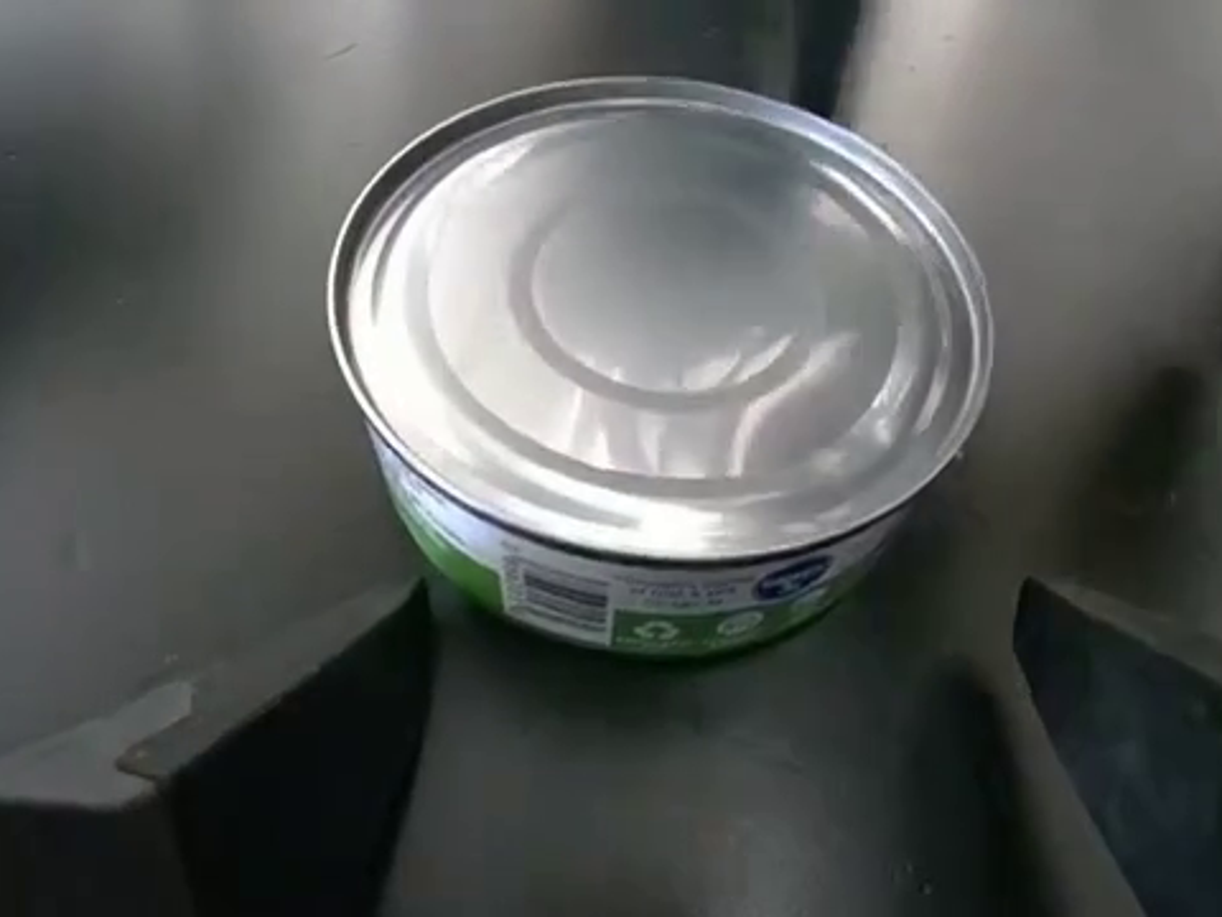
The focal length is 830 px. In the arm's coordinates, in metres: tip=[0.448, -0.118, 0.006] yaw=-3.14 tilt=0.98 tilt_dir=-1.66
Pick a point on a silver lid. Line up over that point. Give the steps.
Silver lid: pixel (660, 317)
Going straight down, the gripper lands at: (729, 610)
Offset right in the picture ≈ -0.013 m
Offset up in the picture ≈ 0.025 m
Picture right, in the arm's axes = (cos(yaw), sin(yaw)) = (cos(-3.14), sin(-3.14)) = (-1.000, -0.002)
Picture up, in the arm's axes = (-sin(yaw), cos(yaw)) = (0.002, -1.000)
Move = offset right × picture right + offset up × picture up = -0.013 × (-1.000, -0.002) + 0.025 × (0.002, -1.000) = (0.013, -0.025) m
New position = tip + move = (0.448, -0.118) + (0.013, -0.025) = (0.461, -0.143) m
Distance to move = √(0.013² + (-0.025)²) = 0.028 m
Lined up before moving (within 0.02 m)? 0.028 ≥ 0.02, so no
